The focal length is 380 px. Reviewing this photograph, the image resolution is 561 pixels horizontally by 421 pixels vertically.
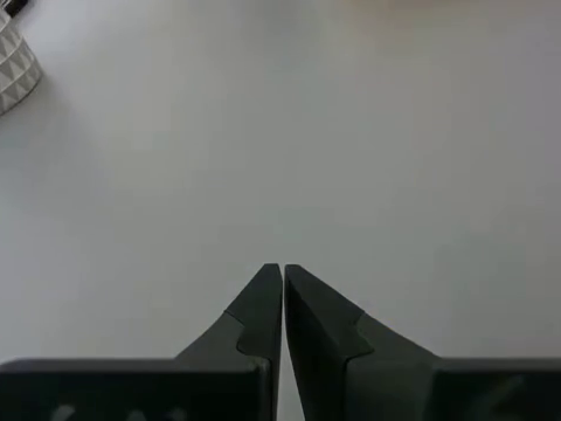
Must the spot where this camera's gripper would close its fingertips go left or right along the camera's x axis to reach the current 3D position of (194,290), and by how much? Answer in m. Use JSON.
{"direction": "left", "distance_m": 0.045}

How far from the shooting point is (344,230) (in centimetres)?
20.1

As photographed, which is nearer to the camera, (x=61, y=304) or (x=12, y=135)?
(x=61, y=304)

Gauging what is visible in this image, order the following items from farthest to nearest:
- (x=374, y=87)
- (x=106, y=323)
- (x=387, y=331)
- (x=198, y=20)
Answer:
(x=198, y=20) → (x=374, y=87) → (x=106, y=323) → (x=387, y=331)

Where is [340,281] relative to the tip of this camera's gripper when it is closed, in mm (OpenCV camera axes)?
(27, 13, 72)

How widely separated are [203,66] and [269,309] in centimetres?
29.7

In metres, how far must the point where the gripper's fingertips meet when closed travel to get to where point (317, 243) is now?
0.090

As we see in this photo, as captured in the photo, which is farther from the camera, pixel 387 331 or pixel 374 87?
pixel 374 87

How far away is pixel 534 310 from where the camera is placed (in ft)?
0.540

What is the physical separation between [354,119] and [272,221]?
0.096m

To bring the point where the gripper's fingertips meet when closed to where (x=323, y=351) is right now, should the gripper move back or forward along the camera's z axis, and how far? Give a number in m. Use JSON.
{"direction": "back", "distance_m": 0.040}

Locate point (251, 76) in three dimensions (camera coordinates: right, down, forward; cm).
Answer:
(-2.4, -10.8, 30.5)

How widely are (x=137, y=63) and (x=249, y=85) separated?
13.2 centimetres

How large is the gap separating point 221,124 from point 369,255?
14.8 centimetres

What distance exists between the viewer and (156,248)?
8.28 inches

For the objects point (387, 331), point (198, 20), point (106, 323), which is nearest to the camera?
point (387, 331)

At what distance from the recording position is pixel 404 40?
30.7cm

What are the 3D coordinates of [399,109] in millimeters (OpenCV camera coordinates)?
(77, -66, 256)

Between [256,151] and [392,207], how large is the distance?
3.74 inches

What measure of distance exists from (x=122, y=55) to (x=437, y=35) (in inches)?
11.36

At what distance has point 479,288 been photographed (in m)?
0.173

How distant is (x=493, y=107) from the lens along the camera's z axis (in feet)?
0.800

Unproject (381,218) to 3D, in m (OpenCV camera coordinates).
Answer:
(0.052, 0.004, 0.204)

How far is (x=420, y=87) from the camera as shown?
26.8 cm

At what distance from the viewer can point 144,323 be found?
7.15 inches

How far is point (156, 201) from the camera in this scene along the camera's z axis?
0.235 m

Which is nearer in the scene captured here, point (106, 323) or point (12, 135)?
point (106, 323)
